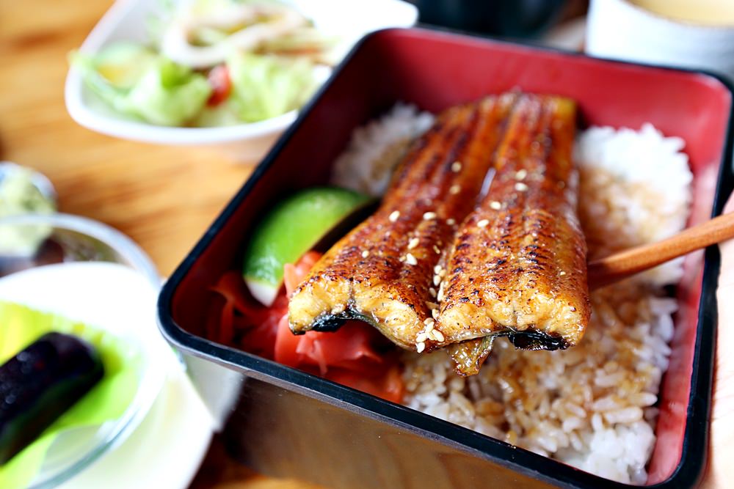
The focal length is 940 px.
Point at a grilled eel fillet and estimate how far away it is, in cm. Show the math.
Location: (522, 245)
Endpoints: (475, 372), (555, 97)
Span in pixels = √((555 − 475)² + (372 − 97)²) = 286 px
True span ≈ 9.3 cm
Depth = focal length × true span / span in pixels = 940 × 9.3 / 286 = 30.6 cm
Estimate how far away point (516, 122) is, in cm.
39.2
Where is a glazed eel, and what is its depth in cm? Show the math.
Location: (407, 234)
Endpoints: (332, 328), (509, 93)
Span in pixels = √((509 − 332)² + (328 − 93)²) = 294 px
True span ≈ 10.2 cm
Depth = focal length × true span / span in pixels = 940 × 10.2 / 294 = 32.6 cm
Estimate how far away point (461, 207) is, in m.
0.35
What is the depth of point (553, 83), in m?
0.41
